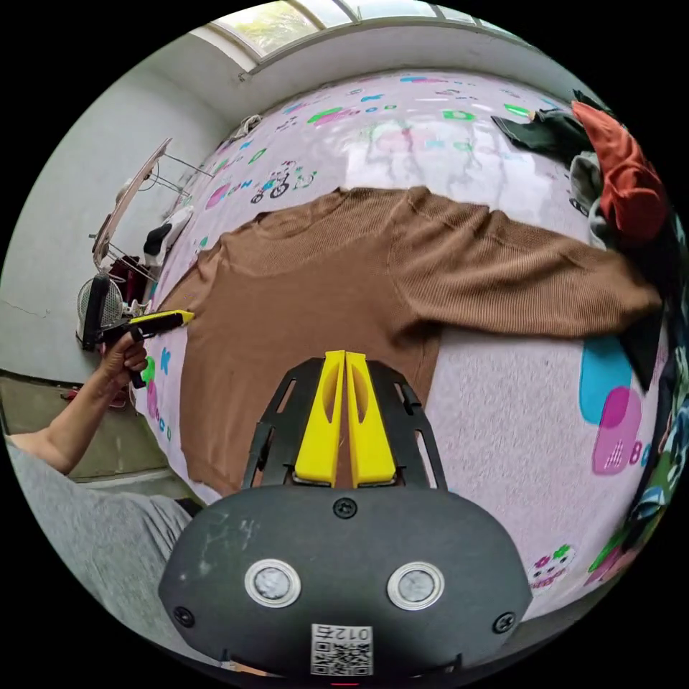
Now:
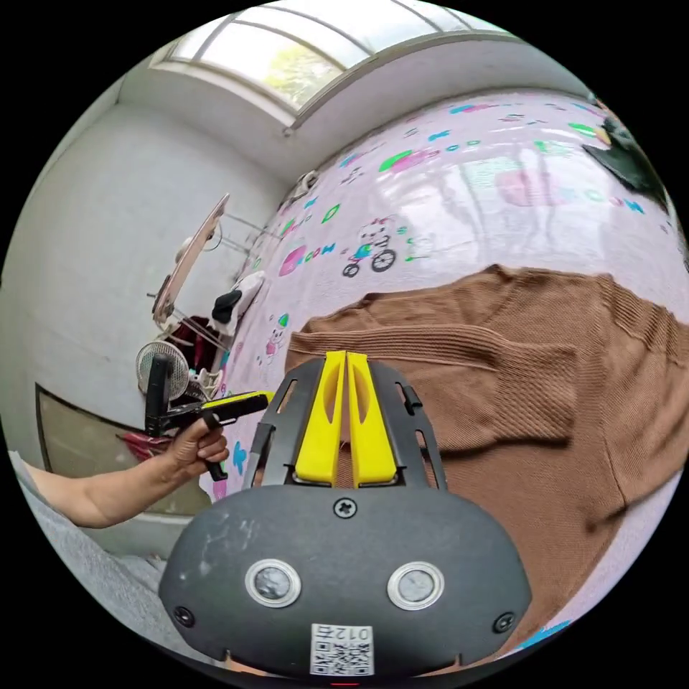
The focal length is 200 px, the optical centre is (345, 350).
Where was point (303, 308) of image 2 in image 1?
[219, 229]
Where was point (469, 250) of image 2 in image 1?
[333, 181]
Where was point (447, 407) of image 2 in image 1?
[289, 270]
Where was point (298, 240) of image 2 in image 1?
[226, 178]
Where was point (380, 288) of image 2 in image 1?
[269, 209]
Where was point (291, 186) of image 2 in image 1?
[234, 127]
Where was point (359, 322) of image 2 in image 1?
[253, 231]
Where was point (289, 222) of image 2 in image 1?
[223, 161]
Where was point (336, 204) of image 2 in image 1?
[264, 147]
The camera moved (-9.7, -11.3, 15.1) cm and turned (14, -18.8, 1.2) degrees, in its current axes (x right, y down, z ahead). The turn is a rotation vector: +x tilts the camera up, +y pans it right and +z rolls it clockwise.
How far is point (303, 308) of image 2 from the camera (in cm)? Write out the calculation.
In image 1: (219, 229)
Lens distortion: too large to triangulate
Estimated depth: about 48.6 cm
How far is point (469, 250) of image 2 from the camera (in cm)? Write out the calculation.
In image 1: (333, 181)
Lens distortion: too large to triangulate
Estimated depth: about 24.6 cm
